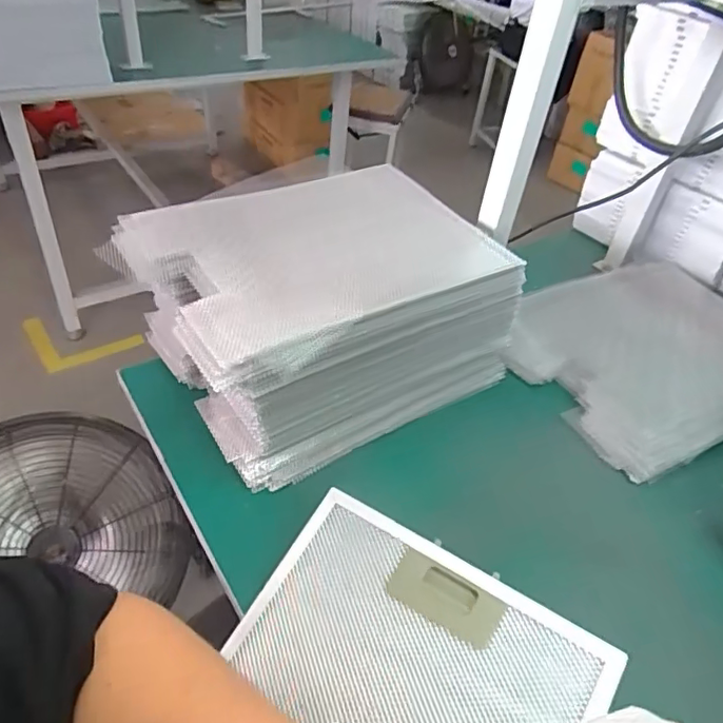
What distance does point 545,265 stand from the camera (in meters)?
0.96

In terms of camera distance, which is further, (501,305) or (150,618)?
(501,305)

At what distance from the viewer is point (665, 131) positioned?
0.84 m

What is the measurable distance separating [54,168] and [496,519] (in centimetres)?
242.4

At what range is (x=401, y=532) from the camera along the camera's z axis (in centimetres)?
48.6

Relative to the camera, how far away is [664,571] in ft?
2.02

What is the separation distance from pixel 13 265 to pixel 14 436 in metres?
1.51

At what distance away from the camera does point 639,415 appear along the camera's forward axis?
0.63 metres

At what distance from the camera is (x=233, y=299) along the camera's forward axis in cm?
53.0

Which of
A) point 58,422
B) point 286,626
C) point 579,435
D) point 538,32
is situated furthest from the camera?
point 58,422

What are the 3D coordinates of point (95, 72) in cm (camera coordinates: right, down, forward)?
(-64.1, -69.6, 141.1)

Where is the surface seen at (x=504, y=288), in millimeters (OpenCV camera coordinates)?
(150, -77, 616)

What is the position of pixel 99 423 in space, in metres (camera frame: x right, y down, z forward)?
(-0.481, 0.113, 1.077)

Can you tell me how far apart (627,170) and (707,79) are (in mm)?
179

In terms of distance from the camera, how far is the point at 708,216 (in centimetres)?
83.5

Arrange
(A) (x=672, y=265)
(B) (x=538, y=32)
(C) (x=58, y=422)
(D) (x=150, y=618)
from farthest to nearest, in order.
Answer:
1. (C) (x=58, y=422)
2. (A) (x=672, y=265)
3. (B) (x=538, y=32)
4. (D) (x=150, y=618)

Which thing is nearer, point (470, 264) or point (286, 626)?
point (286, 626)

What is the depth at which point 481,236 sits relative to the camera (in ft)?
2.12

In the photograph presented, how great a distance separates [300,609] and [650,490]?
41.0 centimetres

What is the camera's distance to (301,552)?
49.7 cm

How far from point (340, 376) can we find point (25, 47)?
4.240 ft

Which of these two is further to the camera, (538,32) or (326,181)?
(326,181)

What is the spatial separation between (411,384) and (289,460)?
0.16 meters
